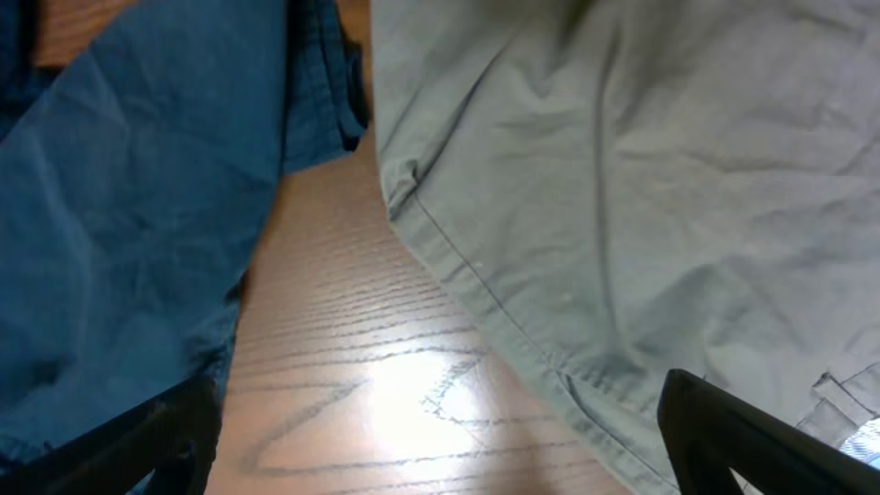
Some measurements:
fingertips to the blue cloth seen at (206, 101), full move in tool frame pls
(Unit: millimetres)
left: 137, then up: 40, then forward: 201
